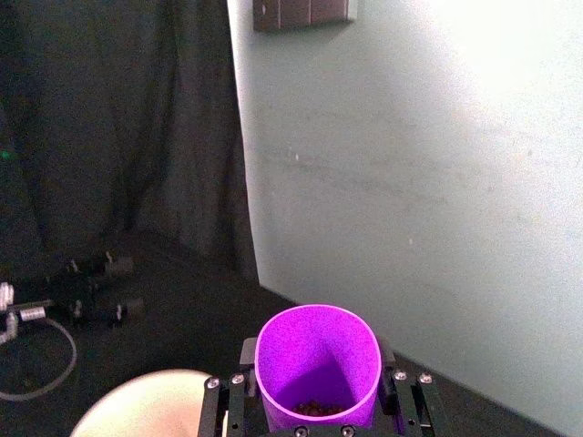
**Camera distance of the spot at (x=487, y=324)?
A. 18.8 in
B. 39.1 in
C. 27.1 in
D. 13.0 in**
C.

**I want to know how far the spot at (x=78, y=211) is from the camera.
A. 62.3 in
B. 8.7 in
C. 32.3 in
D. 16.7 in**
C.

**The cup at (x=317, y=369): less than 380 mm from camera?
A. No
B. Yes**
B.

